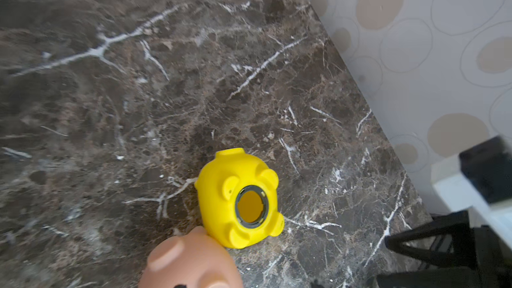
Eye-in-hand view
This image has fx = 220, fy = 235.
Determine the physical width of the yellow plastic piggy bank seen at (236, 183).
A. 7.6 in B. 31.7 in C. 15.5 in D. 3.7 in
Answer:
D
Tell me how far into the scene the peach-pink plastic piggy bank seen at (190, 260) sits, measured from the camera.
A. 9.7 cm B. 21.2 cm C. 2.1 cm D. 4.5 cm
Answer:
B
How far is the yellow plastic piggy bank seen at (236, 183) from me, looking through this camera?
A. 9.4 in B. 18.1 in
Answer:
A
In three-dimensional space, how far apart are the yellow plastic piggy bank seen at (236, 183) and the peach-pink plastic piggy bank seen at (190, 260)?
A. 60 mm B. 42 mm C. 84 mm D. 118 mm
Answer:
C
